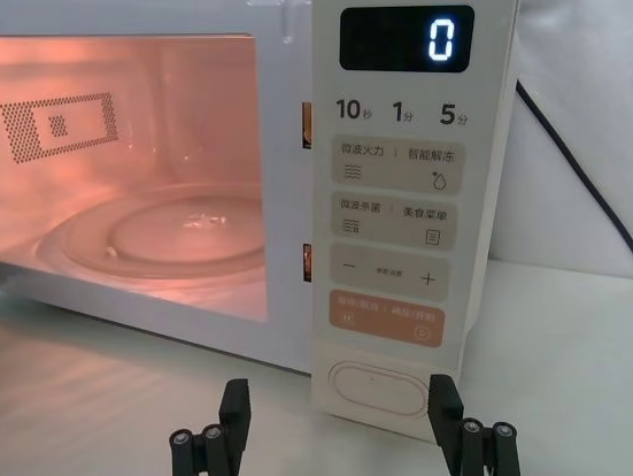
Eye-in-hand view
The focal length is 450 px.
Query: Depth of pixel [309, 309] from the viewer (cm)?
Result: I'd say 25.0 centimetres.
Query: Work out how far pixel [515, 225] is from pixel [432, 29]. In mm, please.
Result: approx 372 millimetres
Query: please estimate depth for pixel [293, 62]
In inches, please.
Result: About 8.0 inches from the camera.
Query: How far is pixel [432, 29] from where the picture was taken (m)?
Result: Depth: 0.177 metres.
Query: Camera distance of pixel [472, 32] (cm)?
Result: It's roughly 17.3 centimetres from the lens.
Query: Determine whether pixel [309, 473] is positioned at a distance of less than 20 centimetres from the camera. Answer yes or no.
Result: no
